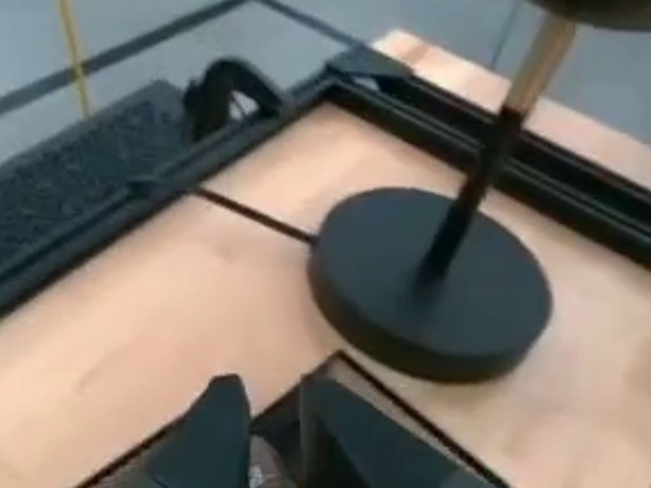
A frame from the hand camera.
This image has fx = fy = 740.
distance from camera to the point at column 587, row 143 (centimetres): 69.7
real distance the point at column 319, row 17 to the point at column 606, row 26 (centimetres): 258.2
distance between the point at column 49, row 166 and the point at column 587, row 143 (centimetres): 59.0
the point at column 24, row 111 ↔ the point at column 537, row 79 distance (centimetres): 191.6
depth to the point at column 537, row 79 (centimetres): 39.6
